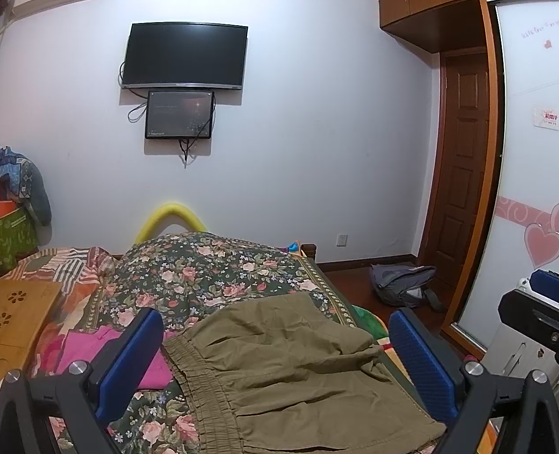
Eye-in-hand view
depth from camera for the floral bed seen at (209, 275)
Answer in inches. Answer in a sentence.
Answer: The estimated depth of the floral bed seen at (209, 275) from the camera is 30.7 inches.
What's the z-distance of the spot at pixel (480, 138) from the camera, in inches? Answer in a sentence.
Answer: The spot at pixel (480, 138) appears at a camera distance of 64.1 inches.
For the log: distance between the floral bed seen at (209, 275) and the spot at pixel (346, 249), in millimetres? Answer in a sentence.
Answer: The distance from the floral bed seen at (209, 275) to the spot at pixel (346, 249) is 1606 millimetres.
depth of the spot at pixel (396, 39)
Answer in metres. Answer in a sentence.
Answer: The camera sees the spot at pixel (396, 39) at a depth of 1.762 metres.
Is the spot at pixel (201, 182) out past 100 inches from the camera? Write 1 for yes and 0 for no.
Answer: 0
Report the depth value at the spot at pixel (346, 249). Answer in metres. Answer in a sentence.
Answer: Seen from the camera, the spot at pixel (346, 249) lies at a depth of 2.193 metres.
